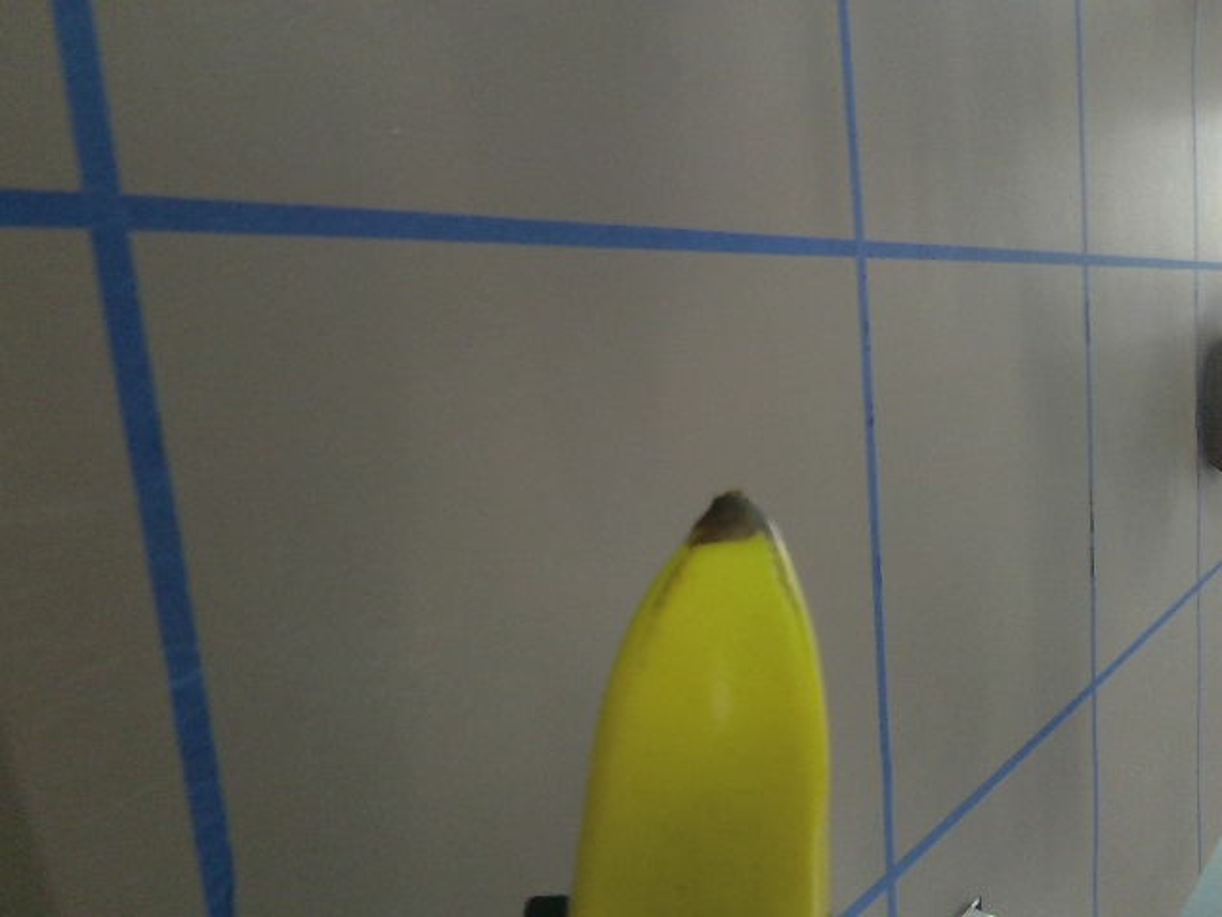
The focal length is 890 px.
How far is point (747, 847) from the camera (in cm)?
11.5
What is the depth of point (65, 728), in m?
0.240
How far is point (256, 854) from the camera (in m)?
0.279
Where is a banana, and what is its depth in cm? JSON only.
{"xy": [711, 774], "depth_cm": 11.5}
